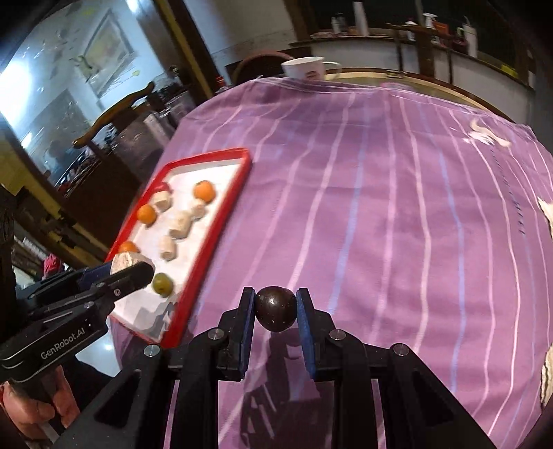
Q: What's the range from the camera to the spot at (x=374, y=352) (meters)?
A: 0.067 m.
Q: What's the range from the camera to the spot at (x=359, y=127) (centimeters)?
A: 30.9 cm.
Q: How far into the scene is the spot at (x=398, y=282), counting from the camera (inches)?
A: 6.4 in.
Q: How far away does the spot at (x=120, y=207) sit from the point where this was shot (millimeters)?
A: 1022 mm.
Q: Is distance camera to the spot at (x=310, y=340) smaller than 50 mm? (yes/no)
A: No.
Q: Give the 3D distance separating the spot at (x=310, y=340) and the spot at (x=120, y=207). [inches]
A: 52.8 in.
